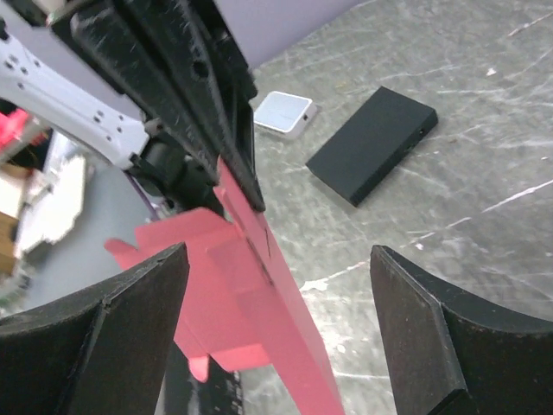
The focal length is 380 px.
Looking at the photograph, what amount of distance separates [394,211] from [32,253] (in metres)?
0.830

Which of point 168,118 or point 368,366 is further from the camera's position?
point 368,366

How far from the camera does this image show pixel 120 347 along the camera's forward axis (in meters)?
0.093

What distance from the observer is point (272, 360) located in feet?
0.686

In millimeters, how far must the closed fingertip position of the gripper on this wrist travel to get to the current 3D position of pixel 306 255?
347

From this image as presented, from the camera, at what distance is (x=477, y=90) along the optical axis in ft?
1.557

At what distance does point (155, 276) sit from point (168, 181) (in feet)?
1.500

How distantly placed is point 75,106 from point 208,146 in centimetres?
37.2

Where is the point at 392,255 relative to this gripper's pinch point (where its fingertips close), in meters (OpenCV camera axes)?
(0.037, -0.002, -0.027)

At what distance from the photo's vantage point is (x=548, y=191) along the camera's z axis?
1.217ft

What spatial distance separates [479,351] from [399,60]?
59.3 cm

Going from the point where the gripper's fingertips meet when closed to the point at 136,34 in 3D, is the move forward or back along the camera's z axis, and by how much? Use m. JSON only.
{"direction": "forward", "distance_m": 0.029}

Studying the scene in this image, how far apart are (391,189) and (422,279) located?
389mm

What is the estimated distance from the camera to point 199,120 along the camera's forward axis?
0.198 meters

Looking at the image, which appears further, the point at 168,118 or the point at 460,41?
the point at 460,41

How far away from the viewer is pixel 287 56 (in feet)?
2.431

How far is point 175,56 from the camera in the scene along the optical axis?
182 mm

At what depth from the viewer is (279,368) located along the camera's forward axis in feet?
0.698

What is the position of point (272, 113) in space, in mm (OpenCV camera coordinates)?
(-6, -160, 640)

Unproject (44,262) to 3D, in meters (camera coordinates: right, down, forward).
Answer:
(-0.507, 0.120, 0.840)

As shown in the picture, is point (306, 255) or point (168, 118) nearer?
point (168, 118)

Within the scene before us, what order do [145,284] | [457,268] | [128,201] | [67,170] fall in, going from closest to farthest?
[145,284], [457,268], [128,201], [67,170]

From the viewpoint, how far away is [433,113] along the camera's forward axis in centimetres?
46.5

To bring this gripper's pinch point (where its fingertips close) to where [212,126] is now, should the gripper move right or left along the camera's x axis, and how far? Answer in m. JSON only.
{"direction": "left", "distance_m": 0.035}

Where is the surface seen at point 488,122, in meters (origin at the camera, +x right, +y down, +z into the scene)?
(0.260, -0.104, 0.444)

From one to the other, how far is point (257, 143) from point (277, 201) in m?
0.139

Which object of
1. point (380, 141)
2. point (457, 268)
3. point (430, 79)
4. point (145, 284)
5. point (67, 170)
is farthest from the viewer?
point (67, 170)
